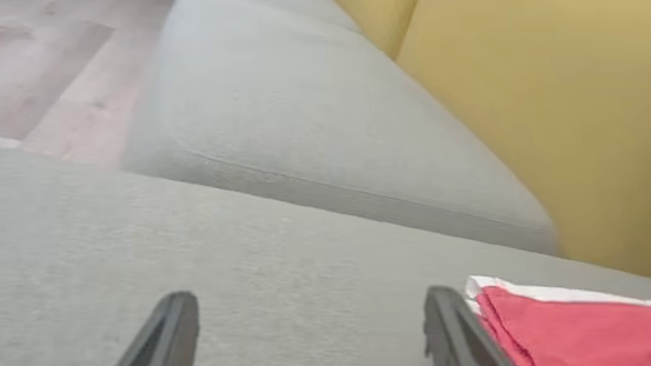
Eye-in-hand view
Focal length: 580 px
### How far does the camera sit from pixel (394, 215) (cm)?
Roughly 66.2 cm.

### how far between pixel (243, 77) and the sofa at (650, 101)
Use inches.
It's about 20.5 in.

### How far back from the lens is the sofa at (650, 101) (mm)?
The sofa at (650, 101) sits about 721 mm away.

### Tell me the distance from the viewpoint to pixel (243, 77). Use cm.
Somewhere near 79.4 cm.

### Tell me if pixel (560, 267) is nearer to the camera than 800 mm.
yes

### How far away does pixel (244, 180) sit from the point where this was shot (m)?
It's roughly 0.616 m from the lens.

